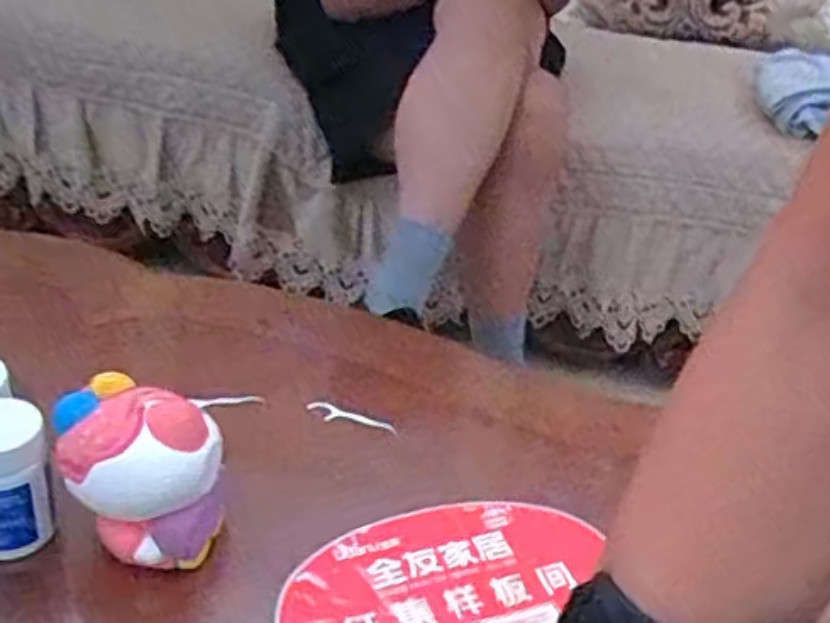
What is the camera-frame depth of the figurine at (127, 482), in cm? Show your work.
Edges: (129, 376), (129, 565)
Physical span across the view ≈ 11.7 cm
Span in pixels = 565 − 376 = 189 px
Focal length ≈ 960 px
Depth = focal length × physical span / span in pixels = 960 × 11.7 / 189 = 59.4 cm
